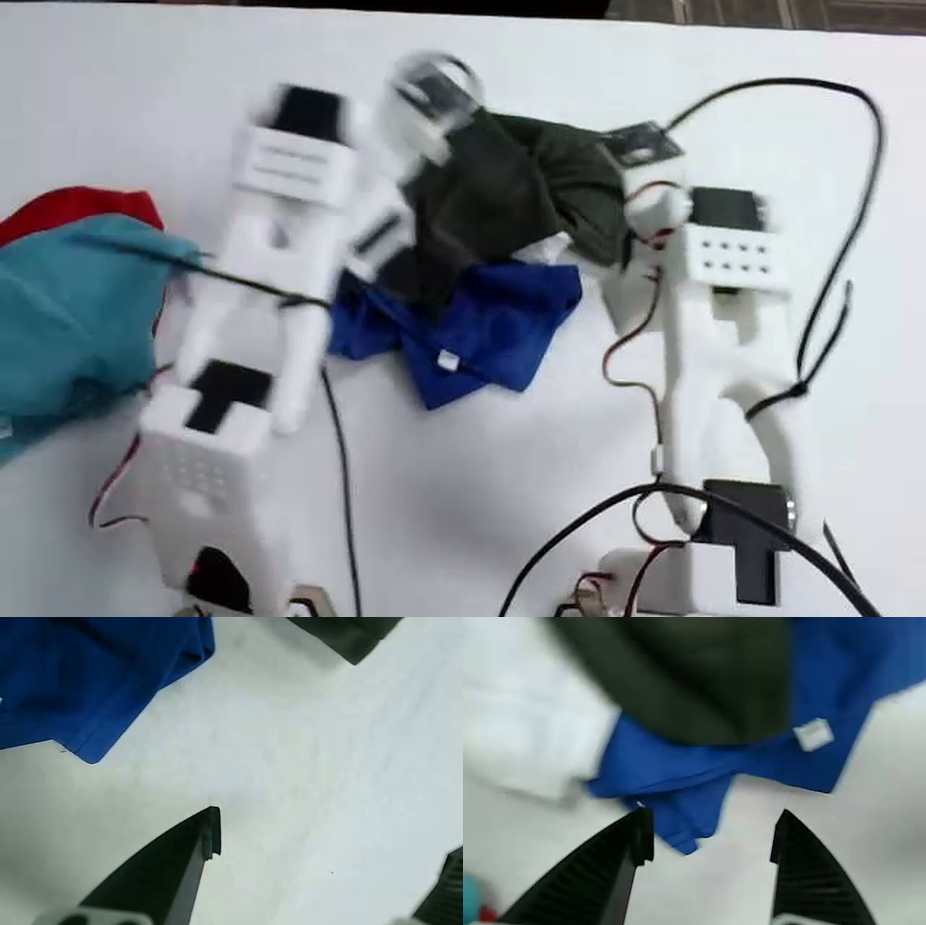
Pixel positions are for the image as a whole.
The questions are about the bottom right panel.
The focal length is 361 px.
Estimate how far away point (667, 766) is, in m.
0.19
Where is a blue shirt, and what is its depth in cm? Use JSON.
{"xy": [735, 769], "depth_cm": 19.4}
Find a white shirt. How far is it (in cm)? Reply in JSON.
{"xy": [512, 721], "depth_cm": 18.9}
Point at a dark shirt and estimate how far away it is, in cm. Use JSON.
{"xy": [687, 657], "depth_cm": 17.0}
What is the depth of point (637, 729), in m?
0.19
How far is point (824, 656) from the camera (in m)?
0.17
